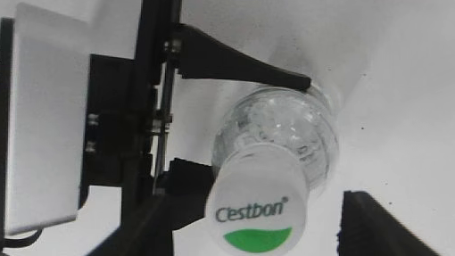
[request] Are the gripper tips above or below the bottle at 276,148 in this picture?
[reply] Below
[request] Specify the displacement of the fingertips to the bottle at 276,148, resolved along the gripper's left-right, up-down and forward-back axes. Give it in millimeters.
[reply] Right: 7 mm; up: 8 mm; forward: 32 mm
